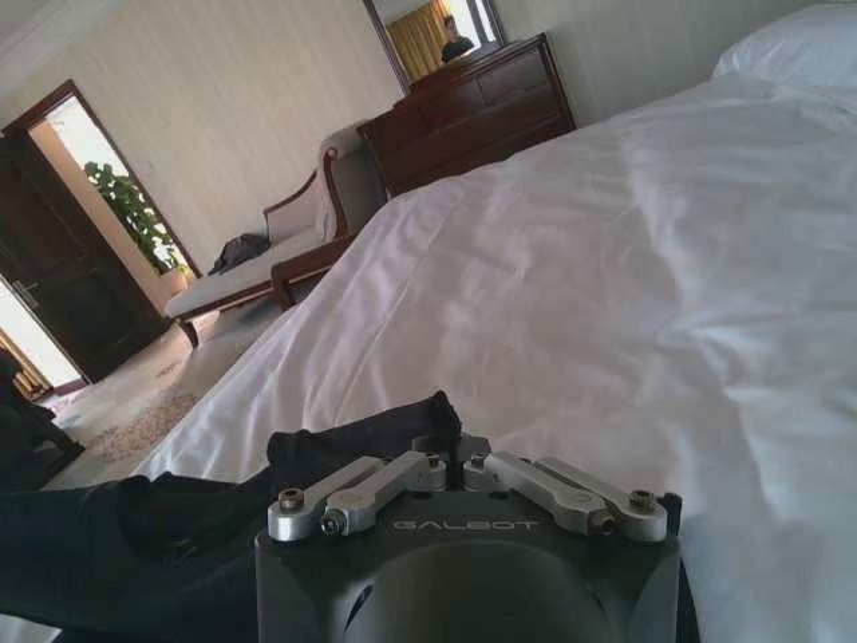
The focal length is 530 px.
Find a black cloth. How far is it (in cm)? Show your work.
Position in the image: (243, 248)
Endpoints: (214, 262), (264, 237)
Size in the image = √((264 - 214)² + (262 - 237)²) = 56 px
Physical size ≈ 44.3 cm
Distance from the camera = focal length × physical size / size in the image = 530 × 44.3 / 56 = 419.3 cm
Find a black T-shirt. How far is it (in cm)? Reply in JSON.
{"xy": [462, 46], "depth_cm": 316.2}
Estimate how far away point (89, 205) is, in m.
4.675
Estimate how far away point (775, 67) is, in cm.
101.7
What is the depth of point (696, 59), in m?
2.930
